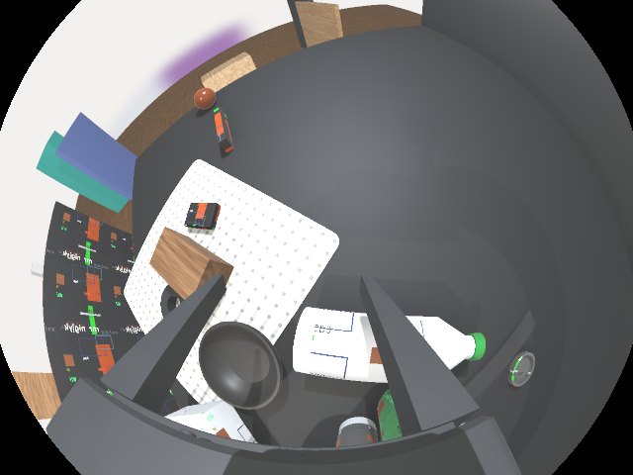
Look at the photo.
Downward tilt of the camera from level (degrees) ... 71
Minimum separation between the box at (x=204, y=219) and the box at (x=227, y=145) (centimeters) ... 10.7
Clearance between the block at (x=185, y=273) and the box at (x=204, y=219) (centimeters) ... 1.5
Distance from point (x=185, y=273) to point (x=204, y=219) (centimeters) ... 9.7
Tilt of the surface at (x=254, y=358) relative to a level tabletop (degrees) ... 0
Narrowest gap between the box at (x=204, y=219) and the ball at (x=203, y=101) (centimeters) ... 27.4
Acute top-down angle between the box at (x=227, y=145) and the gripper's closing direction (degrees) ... 67
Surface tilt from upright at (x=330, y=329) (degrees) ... 54
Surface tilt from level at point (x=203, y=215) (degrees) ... 0
